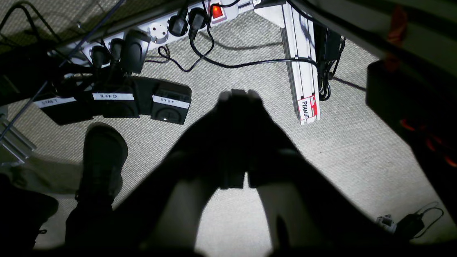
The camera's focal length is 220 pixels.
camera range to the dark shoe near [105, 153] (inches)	24.7
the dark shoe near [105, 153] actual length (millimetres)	216
